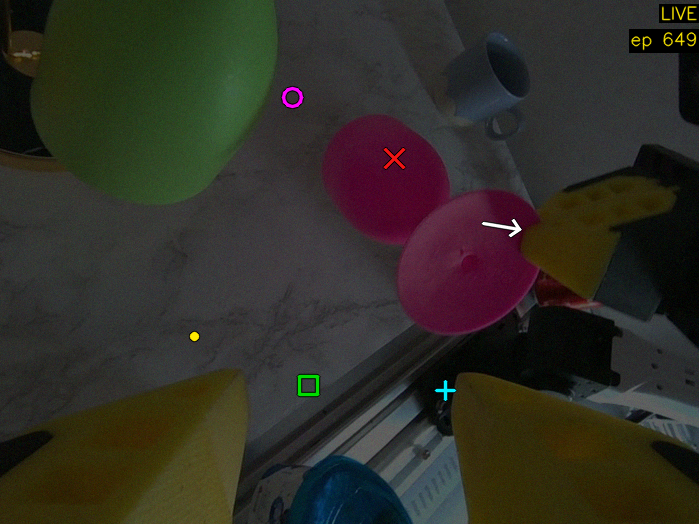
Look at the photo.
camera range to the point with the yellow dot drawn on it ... 33.0 cm
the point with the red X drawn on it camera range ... 26.9 cm
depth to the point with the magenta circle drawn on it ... 43.5 cm
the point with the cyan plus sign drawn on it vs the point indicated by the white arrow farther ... the point with the cyan plus sign drawn on it
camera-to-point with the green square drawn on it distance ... 37.5 cm
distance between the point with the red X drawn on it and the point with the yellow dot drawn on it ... 20.2 cm
